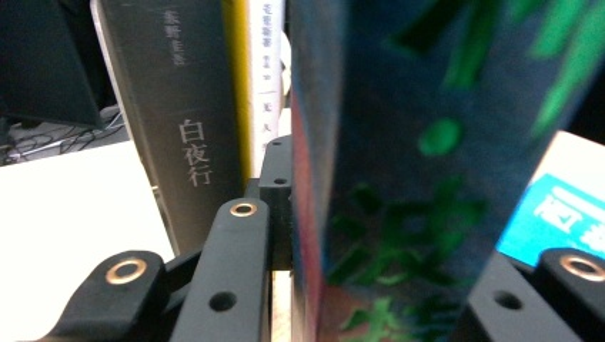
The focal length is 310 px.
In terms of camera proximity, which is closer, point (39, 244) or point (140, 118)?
point (140, 118)

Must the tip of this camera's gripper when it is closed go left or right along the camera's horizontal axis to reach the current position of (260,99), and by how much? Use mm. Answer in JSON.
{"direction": "left", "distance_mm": 29}

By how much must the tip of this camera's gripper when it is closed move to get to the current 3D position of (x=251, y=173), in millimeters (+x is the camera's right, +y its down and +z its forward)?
(-36, -1, 47)

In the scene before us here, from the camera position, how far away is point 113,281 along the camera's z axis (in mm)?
56

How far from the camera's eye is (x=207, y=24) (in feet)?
0.372

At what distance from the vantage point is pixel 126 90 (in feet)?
0.372

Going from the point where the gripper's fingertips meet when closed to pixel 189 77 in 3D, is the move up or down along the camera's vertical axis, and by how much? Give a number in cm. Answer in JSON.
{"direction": "up", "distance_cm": 3.8}

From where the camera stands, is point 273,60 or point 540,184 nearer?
point 273,60

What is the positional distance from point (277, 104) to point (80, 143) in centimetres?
179.9

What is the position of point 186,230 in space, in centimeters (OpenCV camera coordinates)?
(-6.0, 3.0, 16.0)

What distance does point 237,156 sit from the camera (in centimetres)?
15.1

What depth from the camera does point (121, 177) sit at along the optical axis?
0.322m

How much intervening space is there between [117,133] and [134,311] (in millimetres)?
1933

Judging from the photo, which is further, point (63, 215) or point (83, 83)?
point (83, 83)

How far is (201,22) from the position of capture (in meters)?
0.112

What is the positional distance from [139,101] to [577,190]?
0.317 meters

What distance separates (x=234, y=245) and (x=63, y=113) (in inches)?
69.99

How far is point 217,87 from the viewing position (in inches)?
5.01

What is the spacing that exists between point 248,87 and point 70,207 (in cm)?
24.6

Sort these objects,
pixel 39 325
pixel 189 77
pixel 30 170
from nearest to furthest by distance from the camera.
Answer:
pixel 189 77, pixel 39 325, pixel 30 170

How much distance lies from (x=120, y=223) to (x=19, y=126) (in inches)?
76.46

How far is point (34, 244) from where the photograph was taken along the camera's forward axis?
0.793ft

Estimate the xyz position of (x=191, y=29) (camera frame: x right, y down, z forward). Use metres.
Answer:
(-0.040, -0.051, 0.111)

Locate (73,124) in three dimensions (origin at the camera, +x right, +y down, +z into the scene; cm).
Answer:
(-108.8, -22.2, 145.8)

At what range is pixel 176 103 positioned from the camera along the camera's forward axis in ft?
0.401

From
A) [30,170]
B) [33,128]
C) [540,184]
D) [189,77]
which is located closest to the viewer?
[189,77]

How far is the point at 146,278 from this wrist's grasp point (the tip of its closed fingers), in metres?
0.069
